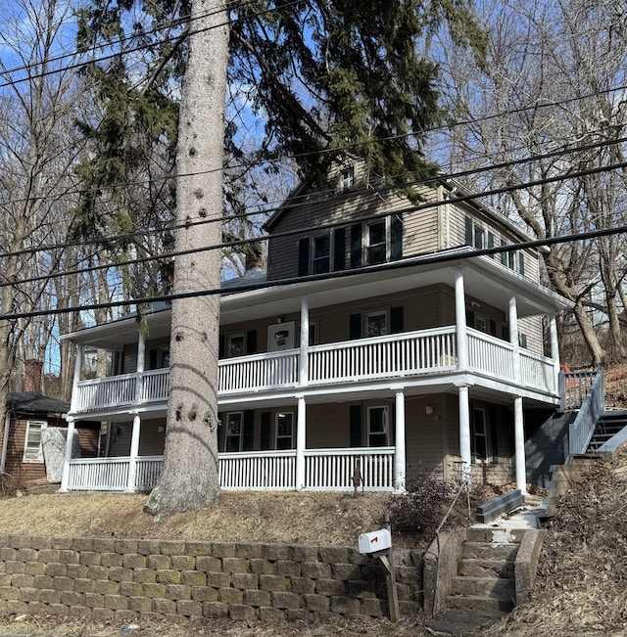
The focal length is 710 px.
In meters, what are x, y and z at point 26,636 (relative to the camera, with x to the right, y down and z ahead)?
(-4.46, 4.96, 11.08)

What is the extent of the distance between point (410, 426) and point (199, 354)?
5.95 m

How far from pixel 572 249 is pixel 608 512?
2063 cm

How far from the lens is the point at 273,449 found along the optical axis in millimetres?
20047

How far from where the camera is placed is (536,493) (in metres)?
16.5

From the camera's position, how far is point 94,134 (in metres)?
16.6

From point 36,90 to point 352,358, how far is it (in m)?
12.8

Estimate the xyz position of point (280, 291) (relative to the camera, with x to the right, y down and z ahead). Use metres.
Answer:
(-0.83, -0.70, 18.03)

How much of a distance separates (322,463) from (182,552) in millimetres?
4713

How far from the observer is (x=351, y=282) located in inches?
674

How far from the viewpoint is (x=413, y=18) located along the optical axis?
49.4ft

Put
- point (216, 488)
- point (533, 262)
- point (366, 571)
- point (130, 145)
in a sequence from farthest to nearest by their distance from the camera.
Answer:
1. point (533, 262)
2. point (130, 145)
3. point (216, 488)
4. point (366, 571)

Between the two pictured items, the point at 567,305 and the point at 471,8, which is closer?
the point at 471,8

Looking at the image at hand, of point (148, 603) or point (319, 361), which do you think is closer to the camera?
point (148, 603)

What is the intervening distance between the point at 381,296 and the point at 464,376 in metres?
4.47

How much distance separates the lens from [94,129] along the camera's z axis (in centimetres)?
1698

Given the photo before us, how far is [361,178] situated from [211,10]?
628cm

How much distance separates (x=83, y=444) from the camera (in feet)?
94.7

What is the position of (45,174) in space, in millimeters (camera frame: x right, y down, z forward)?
(-8890, -4778, 23609)

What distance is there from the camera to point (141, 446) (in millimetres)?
24188

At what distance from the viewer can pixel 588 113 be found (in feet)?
68.9

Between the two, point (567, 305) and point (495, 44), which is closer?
point (567, 305)

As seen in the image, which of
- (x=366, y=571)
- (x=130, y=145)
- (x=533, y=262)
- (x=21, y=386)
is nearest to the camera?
(x=366, y=571)
